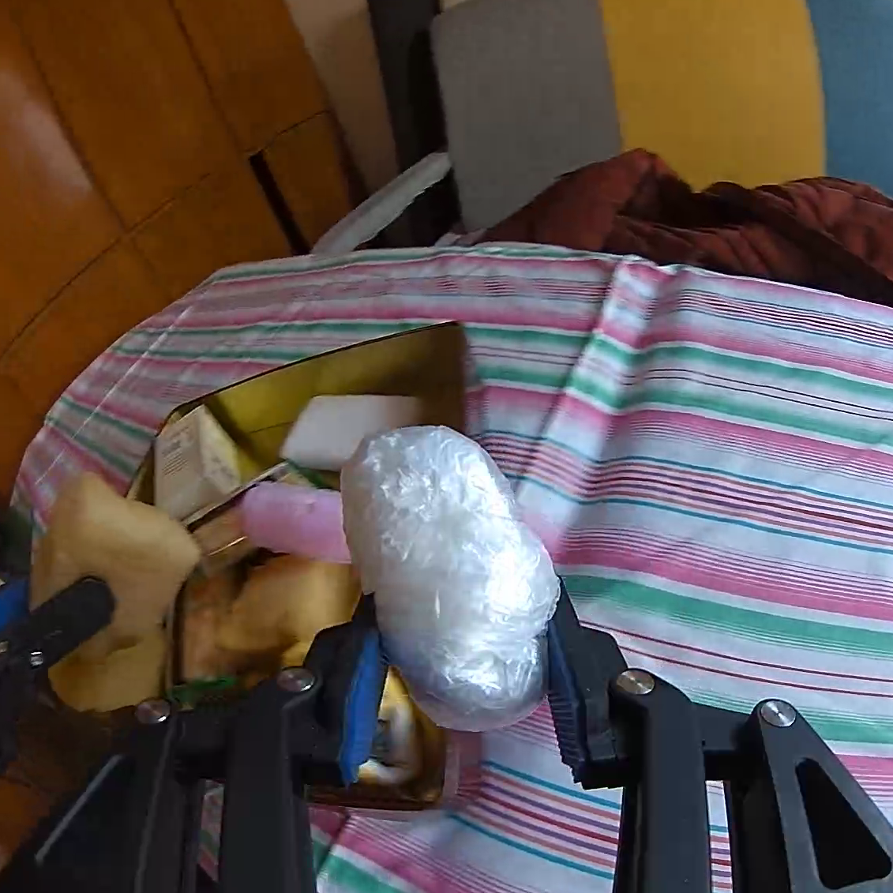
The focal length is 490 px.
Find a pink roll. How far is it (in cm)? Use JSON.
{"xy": [283, 519], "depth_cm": 23.7}
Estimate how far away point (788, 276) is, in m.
0.38
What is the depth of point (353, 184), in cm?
131.6
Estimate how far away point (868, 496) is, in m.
0.20
